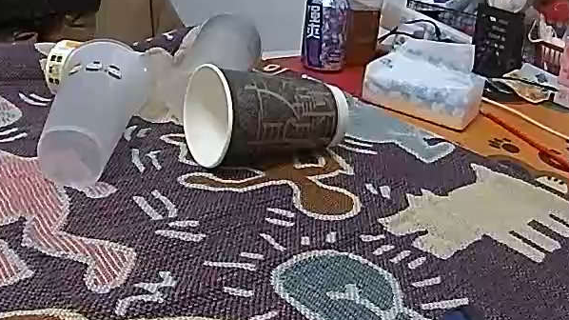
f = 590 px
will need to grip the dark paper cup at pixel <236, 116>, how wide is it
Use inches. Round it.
3
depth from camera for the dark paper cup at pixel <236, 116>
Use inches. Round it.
19
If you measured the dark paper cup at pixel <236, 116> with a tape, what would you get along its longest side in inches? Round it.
6
